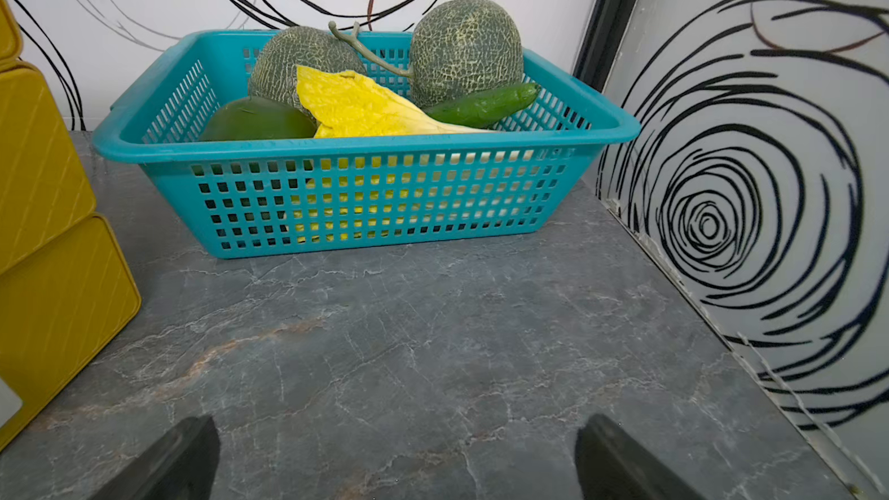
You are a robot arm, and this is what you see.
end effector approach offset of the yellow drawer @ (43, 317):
0.082 metres
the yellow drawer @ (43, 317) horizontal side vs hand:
left
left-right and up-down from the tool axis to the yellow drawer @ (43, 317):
left: 0.175 metres, then down: 0.036 metres
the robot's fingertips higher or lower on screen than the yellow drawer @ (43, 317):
lower
